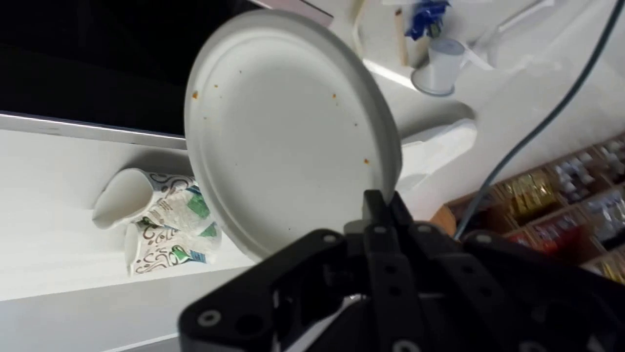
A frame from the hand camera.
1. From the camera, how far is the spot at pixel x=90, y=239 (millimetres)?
I'd estimate 453 millimetres.
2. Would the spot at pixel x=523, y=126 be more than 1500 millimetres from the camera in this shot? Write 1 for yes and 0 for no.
0
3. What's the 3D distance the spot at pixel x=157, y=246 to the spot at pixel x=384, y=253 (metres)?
Roughly 0.417 metres.
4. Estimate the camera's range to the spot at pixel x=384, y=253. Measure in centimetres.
10.5 centimetres from the camera.
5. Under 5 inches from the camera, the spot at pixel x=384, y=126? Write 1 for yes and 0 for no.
0
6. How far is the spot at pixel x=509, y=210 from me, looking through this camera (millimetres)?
I'd say 967 millimetres.
